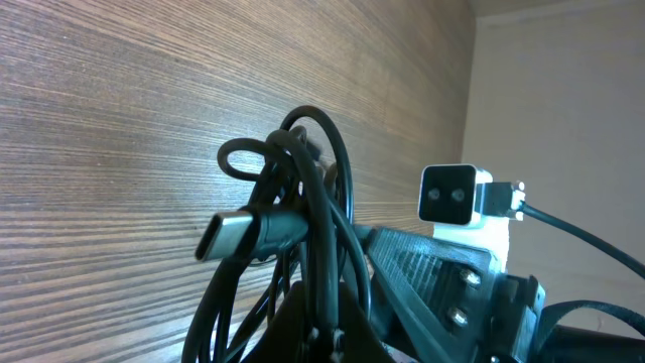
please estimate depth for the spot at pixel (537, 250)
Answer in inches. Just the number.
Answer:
31.7
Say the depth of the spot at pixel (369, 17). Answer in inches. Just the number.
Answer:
18.6
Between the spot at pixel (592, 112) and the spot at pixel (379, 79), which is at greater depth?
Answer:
spot at pixel (592, 112)
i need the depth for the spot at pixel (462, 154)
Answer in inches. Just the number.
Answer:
36.0
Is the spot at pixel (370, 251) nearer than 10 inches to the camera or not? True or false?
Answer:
True.
